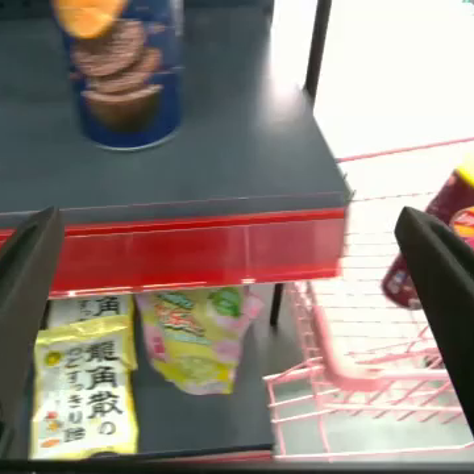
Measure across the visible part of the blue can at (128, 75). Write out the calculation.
Physical span: about 5.6 cm
Edges: (70, 75), (179, 75)
Span in the image = 179 - 70 = 109 px
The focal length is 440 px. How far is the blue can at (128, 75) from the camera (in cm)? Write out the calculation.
Distance = focal length * physical span / span in the image = 440 * 5.6 / 109 = 22.6 cm
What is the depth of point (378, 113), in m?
1.83
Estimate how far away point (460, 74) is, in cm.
199.9
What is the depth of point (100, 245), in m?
0.21
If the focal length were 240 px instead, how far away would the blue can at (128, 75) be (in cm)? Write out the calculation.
Distance = focal length * physical span / span in the image = 240 * 5.6 / 109 = 12.3 cm
